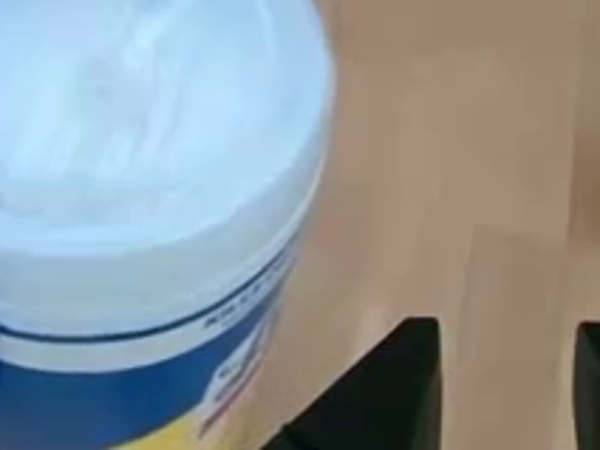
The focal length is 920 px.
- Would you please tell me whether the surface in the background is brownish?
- Yes, it's light brown.
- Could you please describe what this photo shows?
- A container with a white lid and a blue, white and yellow label fills the left side of the view. It is on a light brown, wood-like surface. Black gripper fingers reach in from the bottom and the right edge.
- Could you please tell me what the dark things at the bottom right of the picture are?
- Black gripper fingers
- Please tell me the depth of the surface at [94, 100] as seen from the camera. In inches, please. Tell me briefly.
- Roughly 7.4 inches from the viewpoint.
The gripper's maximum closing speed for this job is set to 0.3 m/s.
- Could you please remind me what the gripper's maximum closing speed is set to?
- The gripper's maximum closing speed is set to 0.3 m/s.
- Can you estimate how far the surface at [205, 369] is from the white tub @ [72, 191] in inches? Tell me briefly.
- About 2.8 inches apart.
